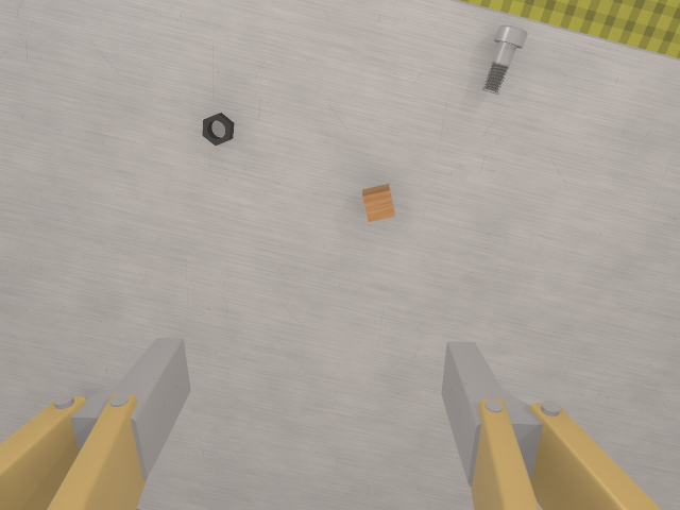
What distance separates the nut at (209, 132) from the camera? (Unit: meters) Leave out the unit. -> 0.439
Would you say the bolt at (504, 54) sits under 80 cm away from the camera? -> yes
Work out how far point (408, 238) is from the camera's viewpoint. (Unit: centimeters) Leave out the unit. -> 47.8
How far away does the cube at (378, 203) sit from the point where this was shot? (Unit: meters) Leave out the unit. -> 0.439
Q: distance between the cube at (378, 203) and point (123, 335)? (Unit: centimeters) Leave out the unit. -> 33.4
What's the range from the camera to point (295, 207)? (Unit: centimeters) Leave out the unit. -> 47.1
